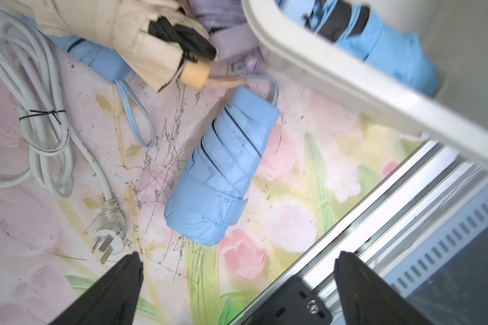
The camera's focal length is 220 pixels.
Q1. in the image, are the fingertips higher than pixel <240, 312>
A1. yes

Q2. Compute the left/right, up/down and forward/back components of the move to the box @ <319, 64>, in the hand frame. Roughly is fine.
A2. right: 4 centimetres, up: 7 centimetres, forward: 5 centimetres

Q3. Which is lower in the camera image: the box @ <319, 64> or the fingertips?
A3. the fingertips

